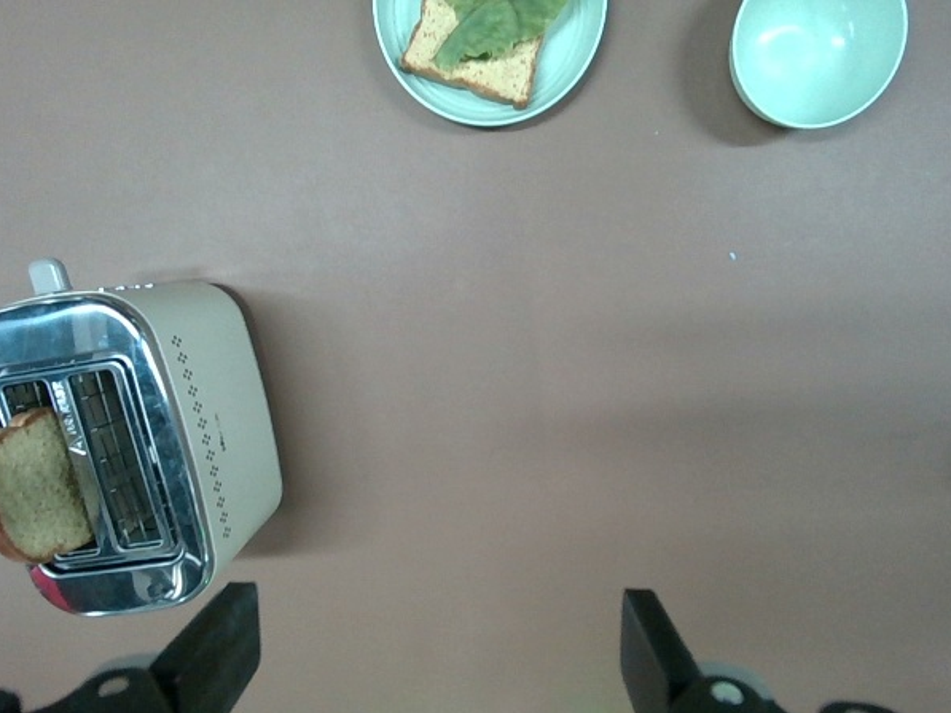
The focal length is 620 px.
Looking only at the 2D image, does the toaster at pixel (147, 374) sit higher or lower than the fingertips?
higher

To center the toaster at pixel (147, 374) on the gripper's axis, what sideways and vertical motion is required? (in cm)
left: 22.8 centimetres, up: 4.8 centimetres

